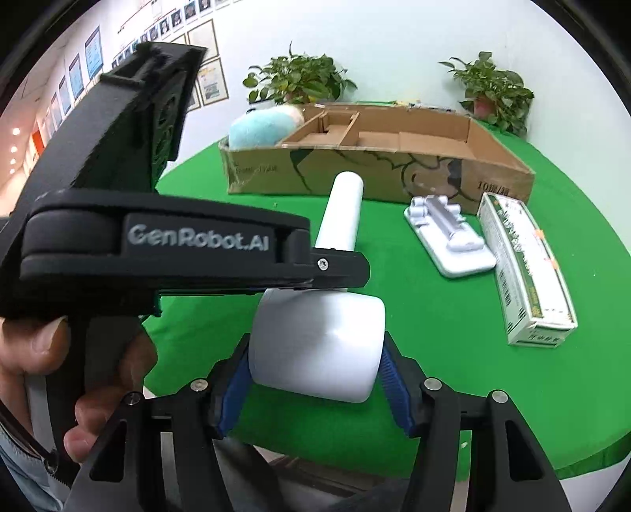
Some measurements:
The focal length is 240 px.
Question: Of the spot at pixel 244,119 and the spot at pixel 411,446, which sits deeper in the scene? Use a full sentence.
Answer: Between the spot at pixel 244,119 and the spot at pixel 411,446, the greater distance from the camera belongs to the spot at pixel 244,119.

Question: Depth of the spot at pixel 390,205 from the viewer? Use a full sentence.
Answer: The z-distance from the camera to the spot at pixel 390,205 is 28.0cm.

Question: Is the spot at pixel 290,304 out past 15cm from the camera? Reply YES or NO.
Answer: NO

Question: Distance of the spot at pixel 276,378 from the lens? Use a full sentence.
Answer: The camera sees the spot at pixel 276,378 at a depth of 10.3cm.

Question: I'm wondering how far the spot at pixel 411,446 is from the spot at pixel 390,205. Use a full sentence.
Answer: A string stretched from the spot at pixel 390,205 to the spot at pixel 411,446 would measure 25.6cm.

Question: How far is the spot at pixel 331,446 from where the picture was taken? Use a full sentence.
Answer: The spot at pixel 331,446 has a depth from the camera of 12.0cm.

